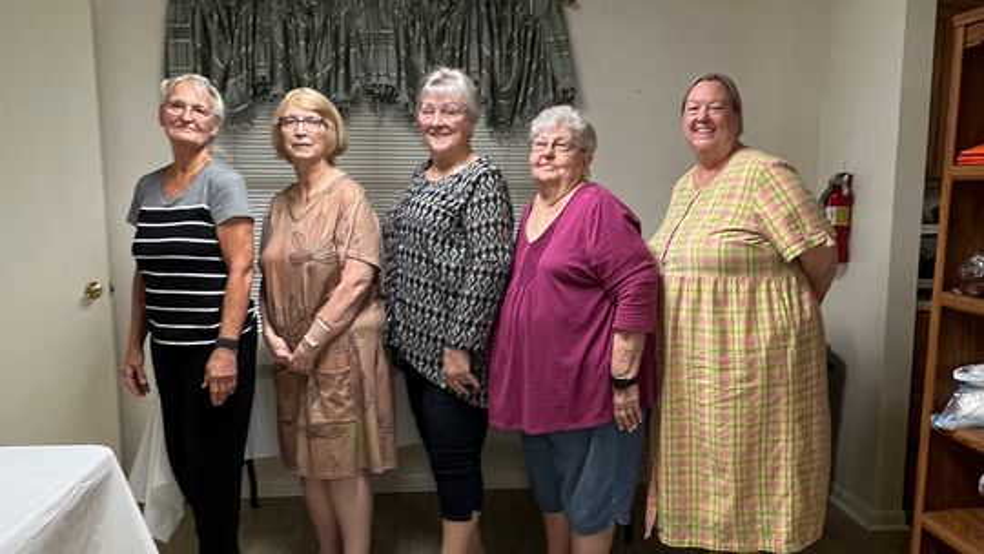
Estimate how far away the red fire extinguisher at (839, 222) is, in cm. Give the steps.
Edge pixels: (847, 172), (840, 263)
Actual size: about 32.8 cm
Size in the image = sqrt((847 - 840)^2 + (263 - 172)^2) = 91 px
Focal length: about 730 px
Distance from the camera = focal length * actual size / size in the image = 730 * 32.8 / 91 = 263.1 cm
